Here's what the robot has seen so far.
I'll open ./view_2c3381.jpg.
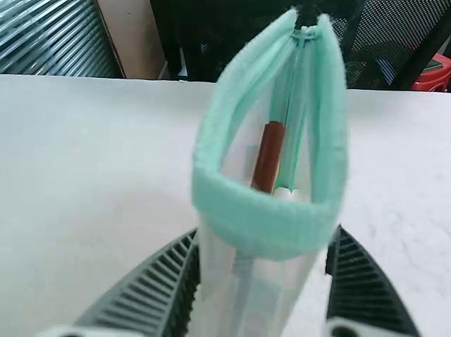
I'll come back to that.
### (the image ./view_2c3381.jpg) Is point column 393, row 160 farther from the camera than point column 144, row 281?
Yes.

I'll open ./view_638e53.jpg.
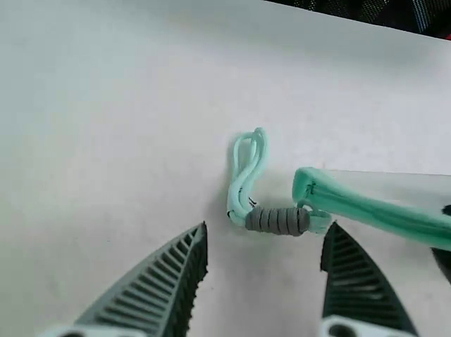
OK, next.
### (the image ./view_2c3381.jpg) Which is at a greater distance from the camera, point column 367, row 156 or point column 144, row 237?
That's point column 367, row 156.

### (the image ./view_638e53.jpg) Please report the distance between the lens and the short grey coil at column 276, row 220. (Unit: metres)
Estimated at 0.177 m.

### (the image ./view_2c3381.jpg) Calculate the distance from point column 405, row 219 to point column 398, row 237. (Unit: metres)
~0.022 m

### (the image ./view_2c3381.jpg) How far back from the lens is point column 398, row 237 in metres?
That's 0.282 m.

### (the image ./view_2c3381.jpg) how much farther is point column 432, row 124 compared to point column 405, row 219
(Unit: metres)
Depth difference is 0.082 m.

